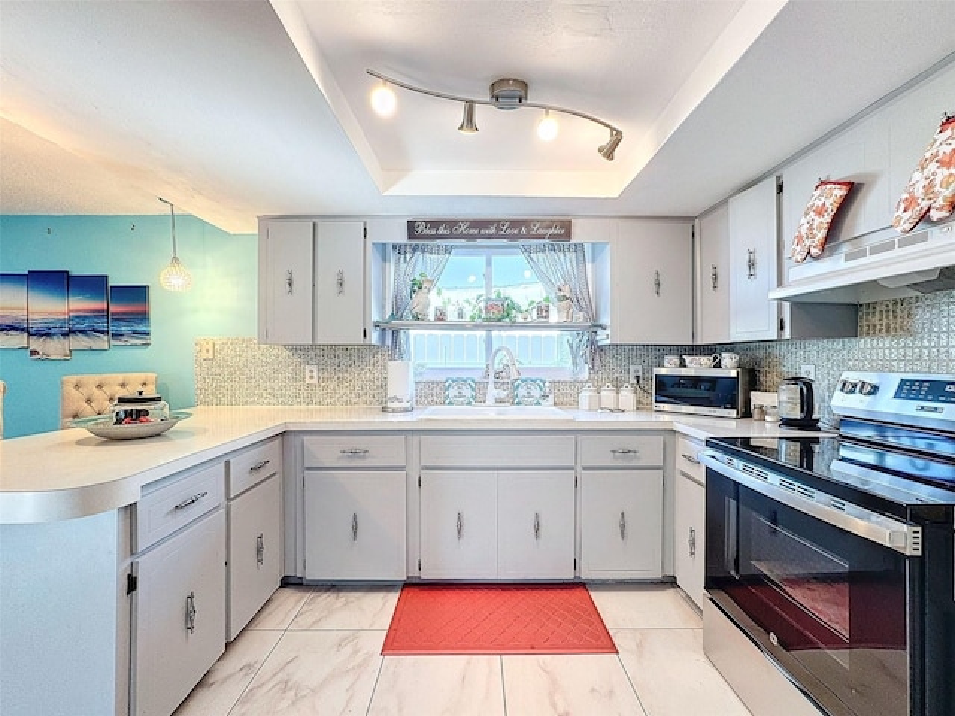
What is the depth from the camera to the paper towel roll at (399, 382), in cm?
288.1
